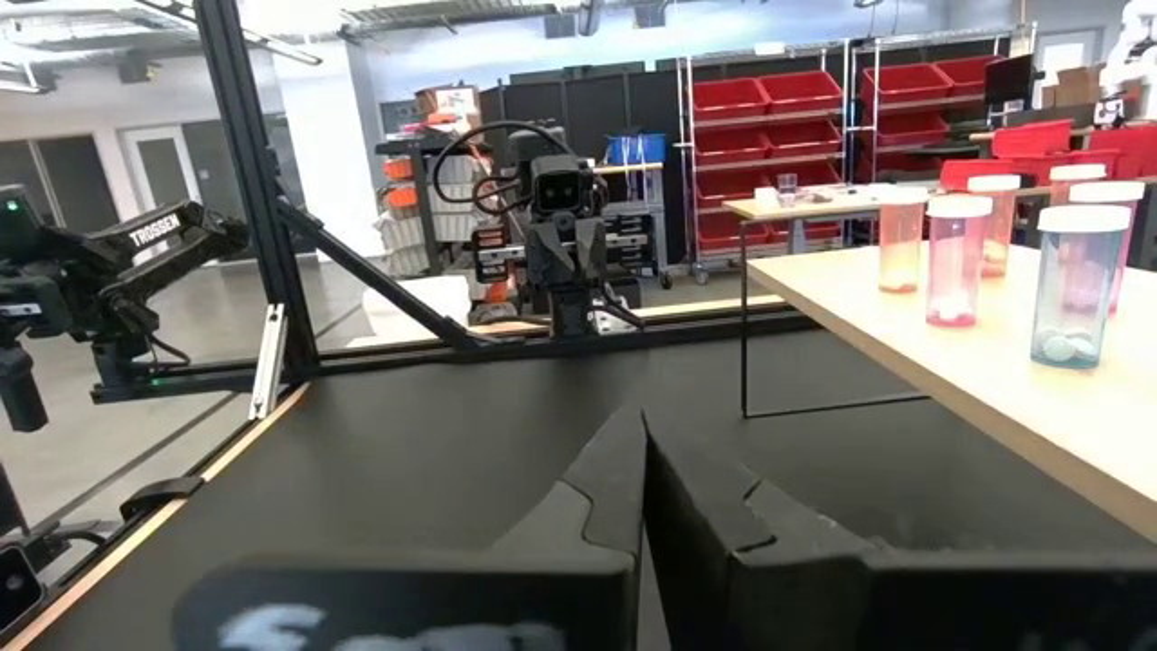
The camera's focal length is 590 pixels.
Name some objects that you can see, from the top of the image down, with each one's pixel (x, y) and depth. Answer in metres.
- red storage bin: [966, 75]; 4.364 m
- black monitor: [1013, 78]; 4.005 m
- red storage bin: [922, 82]; 4.402 m
- red storage bin: [805, 91]; 4.406 m
- red storage bin: [729, 98]; 4.419 m
- red storage bin: [928, 127]; 4.453 m
- red storage bin: [818, 138]; 4.473 m
- red storage bin: [1033, 140]; 2.518 m
- red storage bin: [745, 143]; 4.482 m
- red storage bin: [955, 174]; 2.594 m
- clear drinking glass: [1000, 188]; 0.356 m
- red storage bin: [713, 190]; 4.561 m
- clear drinking glass: [1127, 194]; 0.274 m
- clear drinking glass: [901, 208]; 0.344 m
- clear drinking glass: [957, 225]; 0.277 m
- red storage bin: [716, 232]; 4.618 m
- clear drinking glass: [1080, 243]; 0.215 m

